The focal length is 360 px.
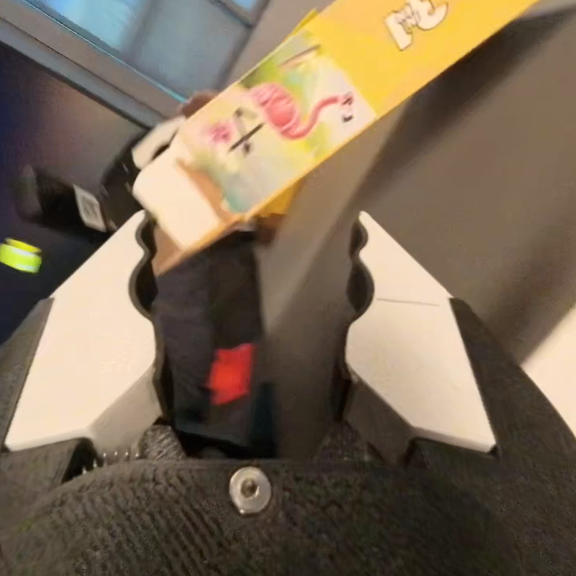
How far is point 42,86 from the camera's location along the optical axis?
119.1 centimetres

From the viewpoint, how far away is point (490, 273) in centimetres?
21.6

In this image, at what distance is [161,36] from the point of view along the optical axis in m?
2.317

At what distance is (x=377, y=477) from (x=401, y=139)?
35.0cm

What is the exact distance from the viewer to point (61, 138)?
131.3 centimetres

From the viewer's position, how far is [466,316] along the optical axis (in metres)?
0.090

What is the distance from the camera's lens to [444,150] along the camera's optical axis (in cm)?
28.7

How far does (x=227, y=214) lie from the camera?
182 mm

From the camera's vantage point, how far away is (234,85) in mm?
166

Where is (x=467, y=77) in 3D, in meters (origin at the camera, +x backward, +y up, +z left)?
(-0.297, 0.181, -0.150)

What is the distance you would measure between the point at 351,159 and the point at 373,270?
34.9 centimetres

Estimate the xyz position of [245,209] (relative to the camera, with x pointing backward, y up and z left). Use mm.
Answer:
(-182, 43, 23)

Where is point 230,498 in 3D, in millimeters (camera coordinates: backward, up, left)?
(-53, -29, 9)

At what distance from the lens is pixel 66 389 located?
0.067 meters

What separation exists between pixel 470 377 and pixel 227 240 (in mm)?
774

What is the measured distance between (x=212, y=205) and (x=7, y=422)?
0.138 meters

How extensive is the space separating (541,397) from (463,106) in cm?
28.8

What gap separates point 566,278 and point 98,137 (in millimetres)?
1601
